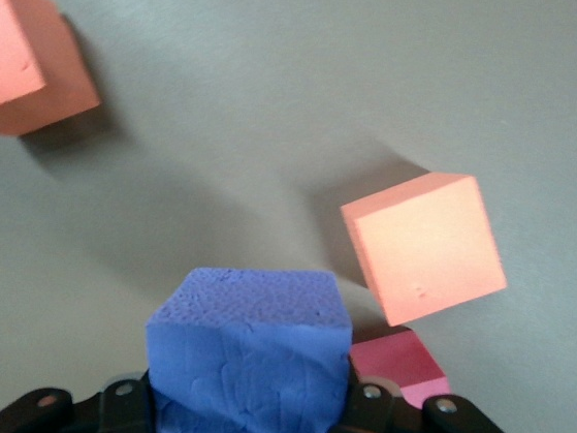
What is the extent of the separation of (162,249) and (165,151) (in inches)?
2.48

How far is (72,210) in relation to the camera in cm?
25.4

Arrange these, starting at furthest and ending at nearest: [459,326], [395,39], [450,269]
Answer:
[459,326]
[395,39]
[450,269]

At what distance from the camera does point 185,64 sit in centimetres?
24.3

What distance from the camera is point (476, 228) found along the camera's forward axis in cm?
19.6

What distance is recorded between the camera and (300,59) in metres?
0.24

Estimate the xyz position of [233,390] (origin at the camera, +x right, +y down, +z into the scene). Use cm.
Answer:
(-1.5, 4.9, 11.2)

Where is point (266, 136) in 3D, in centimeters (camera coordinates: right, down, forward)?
(-1.3, -4.9, 24.9)

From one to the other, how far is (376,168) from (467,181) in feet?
0.22

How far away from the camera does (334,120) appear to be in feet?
0.81

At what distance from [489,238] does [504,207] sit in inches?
2.81

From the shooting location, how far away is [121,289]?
0.26m

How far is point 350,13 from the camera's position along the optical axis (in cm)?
23.9

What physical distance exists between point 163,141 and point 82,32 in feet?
0.27

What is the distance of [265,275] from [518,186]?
18.8 centimetres

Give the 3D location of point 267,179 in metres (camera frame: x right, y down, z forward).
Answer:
(-0.013, -0.023, 0.252)

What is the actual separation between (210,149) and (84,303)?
133 mm

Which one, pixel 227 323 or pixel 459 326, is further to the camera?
pixel 459 326

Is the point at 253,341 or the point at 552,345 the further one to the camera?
the point at 552,345

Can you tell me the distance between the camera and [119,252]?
25.8 centimetres

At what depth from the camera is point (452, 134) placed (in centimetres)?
24.9

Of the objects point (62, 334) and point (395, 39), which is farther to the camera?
point (62, 334)

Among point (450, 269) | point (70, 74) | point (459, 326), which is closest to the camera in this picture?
point (450, 269)
